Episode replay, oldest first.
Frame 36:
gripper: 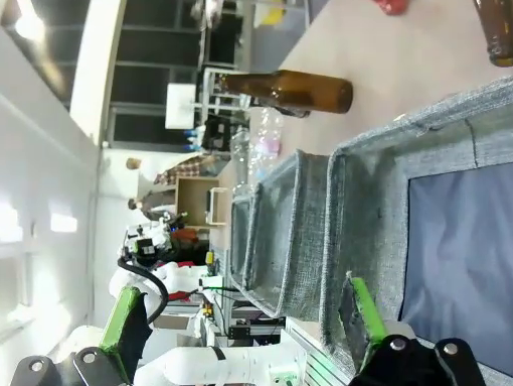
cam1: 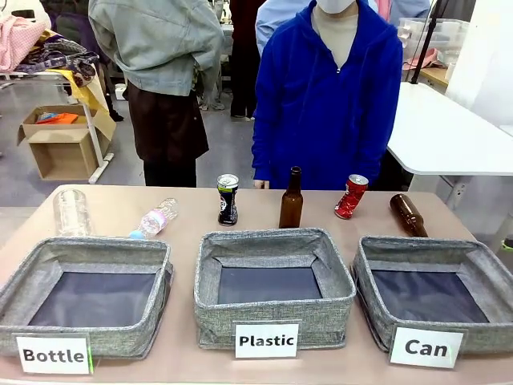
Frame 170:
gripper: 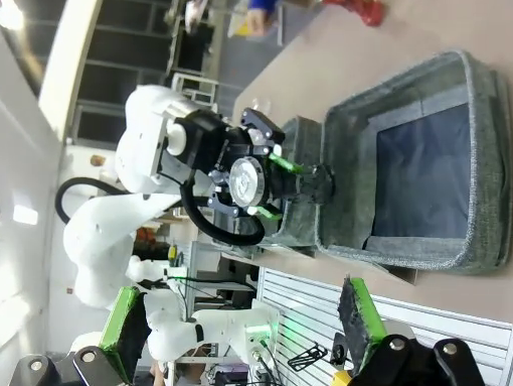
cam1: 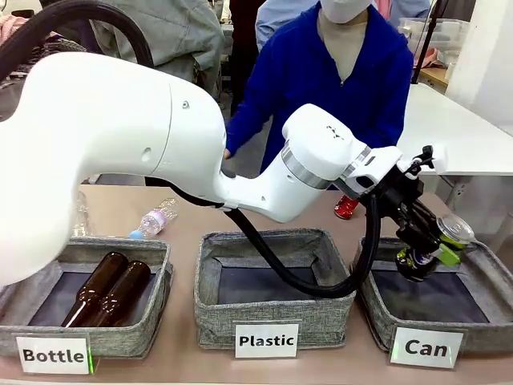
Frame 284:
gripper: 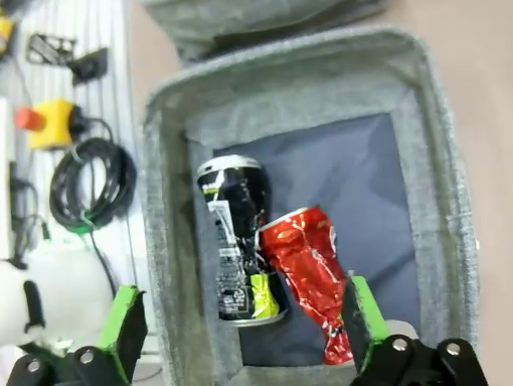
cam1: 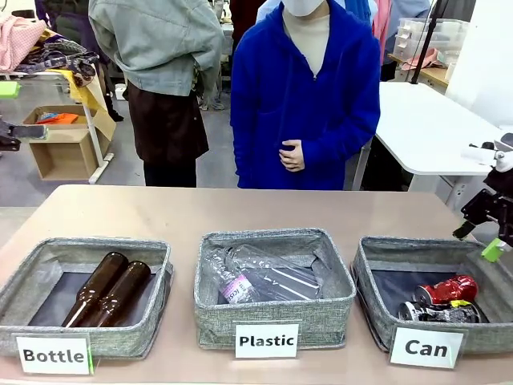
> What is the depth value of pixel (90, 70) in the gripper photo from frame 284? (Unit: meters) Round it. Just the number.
0.6
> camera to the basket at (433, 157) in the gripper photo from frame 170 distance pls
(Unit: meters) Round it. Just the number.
0.4
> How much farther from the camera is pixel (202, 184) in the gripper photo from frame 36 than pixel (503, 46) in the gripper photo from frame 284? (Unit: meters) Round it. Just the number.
2.6
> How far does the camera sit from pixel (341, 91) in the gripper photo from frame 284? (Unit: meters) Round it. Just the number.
0.3
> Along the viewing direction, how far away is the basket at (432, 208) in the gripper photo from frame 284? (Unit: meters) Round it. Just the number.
0.3
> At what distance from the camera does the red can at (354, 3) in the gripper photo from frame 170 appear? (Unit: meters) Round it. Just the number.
0.5
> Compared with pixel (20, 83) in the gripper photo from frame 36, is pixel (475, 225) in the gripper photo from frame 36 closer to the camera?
Yes
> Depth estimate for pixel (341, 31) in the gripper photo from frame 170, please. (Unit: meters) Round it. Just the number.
0.7
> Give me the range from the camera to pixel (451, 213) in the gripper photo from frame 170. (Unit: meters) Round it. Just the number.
0.4
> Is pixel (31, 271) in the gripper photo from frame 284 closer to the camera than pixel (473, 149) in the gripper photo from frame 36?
No
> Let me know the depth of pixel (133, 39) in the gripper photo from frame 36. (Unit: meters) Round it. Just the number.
5.8
